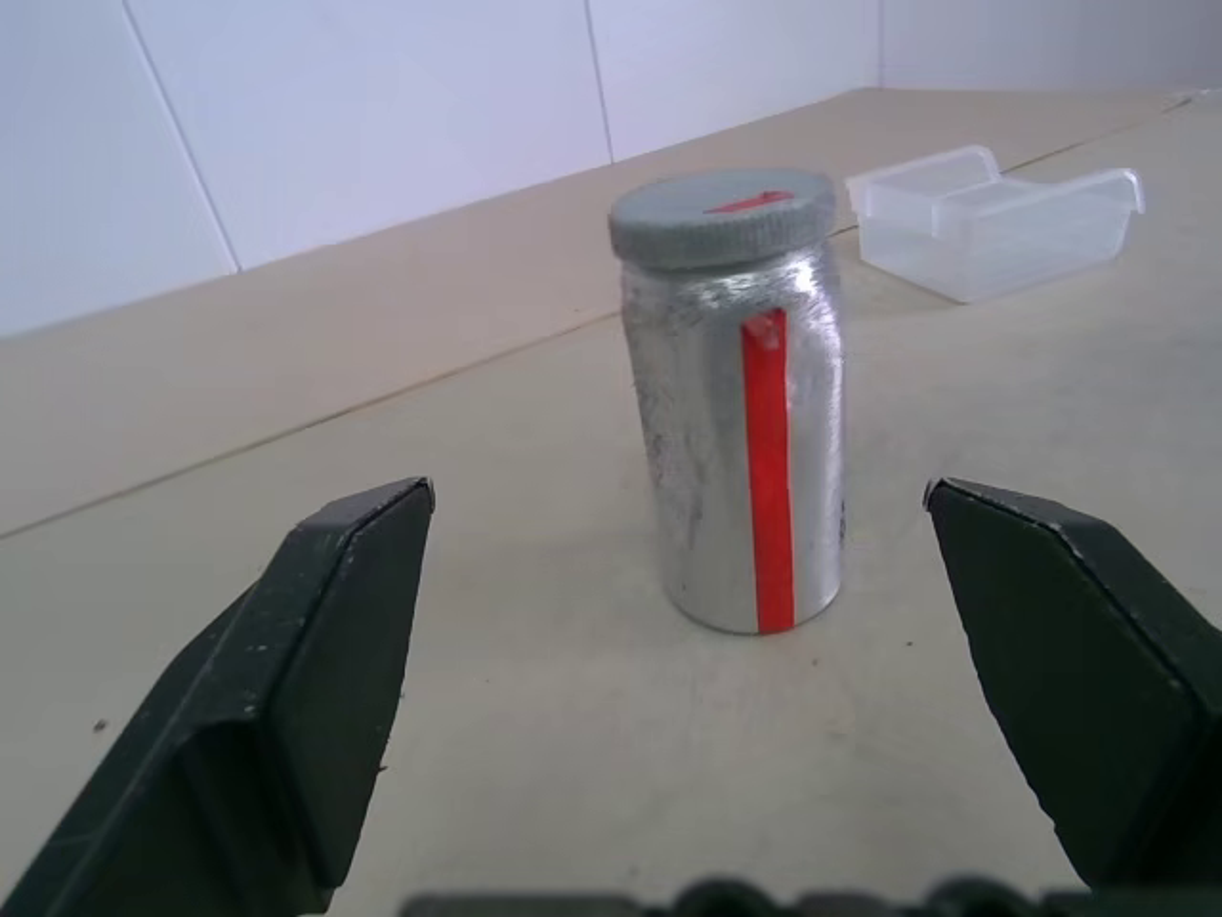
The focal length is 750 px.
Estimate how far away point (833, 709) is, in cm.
16.4
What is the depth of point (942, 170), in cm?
40.9
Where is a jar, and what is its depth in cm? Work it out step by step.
Position in the image: (743, 442)
Edge pixels: (719, 170), (742, 633)
Apparent size = √((742 − 719)² + (633 − 170)²) = 464 px
Real size ≈ 11.1 cm
Distance from the camera = focal length × real size / apparent size = 750 × 11.1 / 464 = 17.9 cm
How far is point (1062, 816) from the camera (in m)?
0.074
